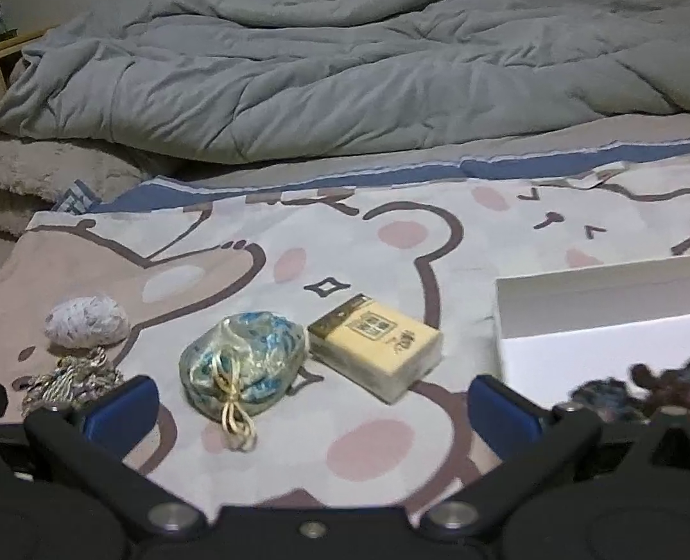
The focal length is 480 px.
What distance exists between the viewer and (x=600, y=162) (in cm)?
48.8

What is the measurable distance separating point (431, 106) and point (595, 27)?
0.334m

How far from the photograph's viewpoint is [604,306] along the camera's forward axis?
283mm

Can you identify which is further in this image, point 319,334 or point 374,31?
point 374,31

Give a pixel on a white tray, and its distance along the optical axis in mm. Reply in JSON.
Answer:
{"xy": [647, 288], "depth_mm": 274}

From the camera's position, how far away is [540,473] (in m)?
0.067

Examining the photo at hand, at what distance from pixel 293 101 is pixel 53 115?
36.2 centimetres

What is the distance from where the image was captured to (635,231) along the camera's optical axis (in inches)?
14.89

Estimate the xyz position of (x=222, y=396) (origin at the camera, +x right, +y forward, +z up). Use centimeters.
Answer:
(-7.2, 27.3, -7.0)

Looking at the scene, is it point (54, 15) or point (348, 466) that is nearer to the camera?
point (348, 466)

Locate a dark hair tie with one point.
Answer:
(654,390)

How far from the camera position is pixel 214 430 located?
0.916 ft

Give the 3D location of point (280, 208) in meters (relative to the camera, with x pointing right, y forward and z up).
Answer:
(-0.066, 0.490, 0.074)

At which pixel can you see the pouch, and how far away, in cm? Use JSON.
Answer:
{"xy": [243, 371], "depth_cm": 28.4}

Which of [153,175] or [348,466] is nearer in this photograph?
[348,466]

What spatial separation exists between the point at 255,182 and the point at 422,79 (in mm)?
281

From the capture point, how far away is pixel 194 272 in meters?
0.434

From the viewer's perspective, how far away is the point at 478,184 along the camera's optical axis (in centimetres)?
47.0

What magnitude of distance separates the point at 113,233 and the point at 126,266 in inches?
2.37

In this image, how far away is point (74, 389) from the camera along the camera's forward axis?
28.8 centimetres

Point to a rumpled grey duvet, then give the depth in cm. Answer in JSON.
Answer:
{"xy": [404, 73], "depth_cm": 64.4}
